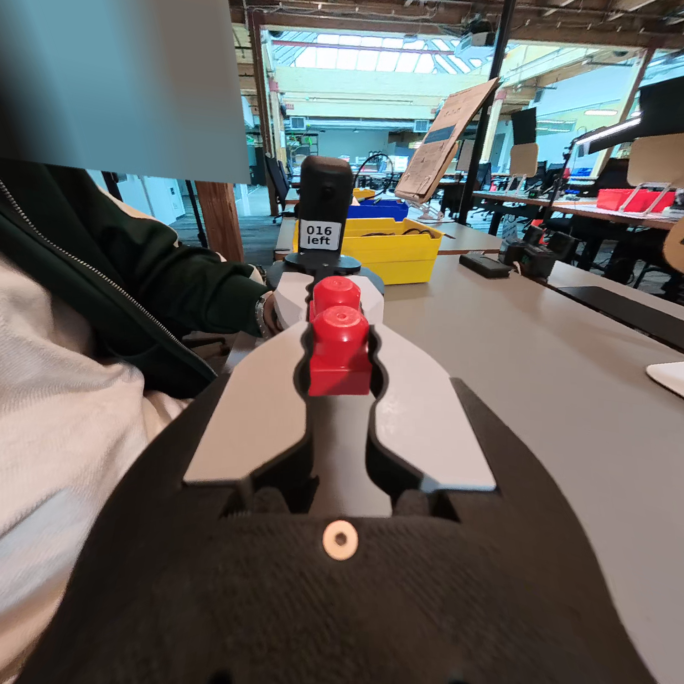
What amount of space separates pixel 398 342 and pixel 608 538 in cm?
22.4

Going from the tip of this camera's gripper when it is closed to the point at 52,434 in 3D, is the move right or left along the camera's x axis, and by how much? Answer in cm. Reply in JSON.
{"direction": "left", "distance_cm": 20.7}

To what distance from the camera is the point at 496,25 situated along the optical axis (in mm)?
4437

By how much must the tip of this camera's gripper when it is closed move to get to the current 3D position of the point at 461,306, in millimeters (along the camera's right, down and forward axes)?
(215, -56, 371)

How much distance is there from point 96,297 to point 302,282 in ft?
0.687

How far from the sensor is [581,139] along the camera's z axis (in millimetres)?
1729

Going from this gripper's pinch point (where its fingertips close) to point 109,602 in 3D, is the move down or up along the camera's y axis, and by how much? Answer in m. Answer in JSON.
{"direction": "down", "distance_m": 0.049}

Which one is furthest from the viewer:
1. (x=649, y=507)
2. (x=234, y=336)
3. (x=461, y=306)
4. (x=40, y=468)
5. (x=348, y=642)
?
(x=234, y=336)

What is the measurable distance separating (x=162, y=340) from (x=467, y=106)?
1.368 m

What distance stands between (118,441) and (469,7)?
698.3 centimetres

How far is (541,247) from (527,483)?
773 mm

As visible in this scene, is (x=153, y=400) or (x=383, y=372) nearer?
(x=383, y=372)

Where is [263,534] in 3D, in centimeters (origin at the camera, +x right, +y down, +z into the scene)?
(-1.4, 3.4, 5.1)

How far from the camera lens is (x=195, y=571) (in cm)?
4.6

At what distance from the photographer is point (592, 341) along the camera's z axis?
41.8cm

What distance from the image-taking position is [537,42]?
4.772 meters

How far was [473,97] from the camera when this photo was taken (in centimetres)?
109.2

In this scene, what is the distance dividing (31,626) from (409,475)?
0.257 m

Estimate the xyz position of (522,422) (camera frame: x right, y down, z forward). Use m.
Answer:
(0.178, 0.080, 0.283)

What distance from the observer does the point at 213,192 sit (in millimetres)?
1666

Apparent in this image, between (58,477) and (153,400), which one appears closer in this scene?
(58,477)

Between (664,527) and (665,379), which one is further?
(665,379)

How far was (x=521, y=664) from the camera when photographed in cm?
3.8

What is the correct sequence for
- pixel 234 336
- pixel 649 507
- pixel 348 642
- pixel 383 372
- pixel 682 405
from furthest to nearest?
pixel 234 336 > pixel 682 405 > pixel 649 507 > pixel 383 372 > pixel 348 642

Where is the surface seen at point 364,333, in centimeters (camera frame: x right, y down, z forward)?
(1.0, -0.4, 13.4)

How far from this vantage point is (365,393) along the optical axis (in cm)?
14.4

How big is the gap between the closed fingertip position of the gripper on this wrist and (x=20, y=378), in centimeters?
24.4
